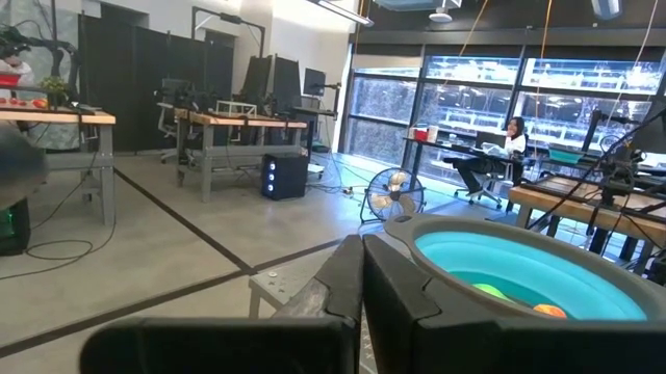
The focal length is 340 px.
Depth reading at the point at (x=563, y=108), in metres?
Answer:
3.68 meters
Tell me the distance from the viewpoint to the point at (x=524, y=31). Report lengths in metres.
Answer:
3.84 meters
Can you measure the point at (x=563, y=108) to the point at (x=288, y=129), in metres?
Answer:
3.07 meters
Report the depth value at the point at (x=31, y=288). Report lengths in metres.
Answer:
1.81 meters
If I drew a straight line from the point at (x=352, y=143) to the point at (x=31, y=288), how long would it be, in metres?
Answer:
4.40 meters
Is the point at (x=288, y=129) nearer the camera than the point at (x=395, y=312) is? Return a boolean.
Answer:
false
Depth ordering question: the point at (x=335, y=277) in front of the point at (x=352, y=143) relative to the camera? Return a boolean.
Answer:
true
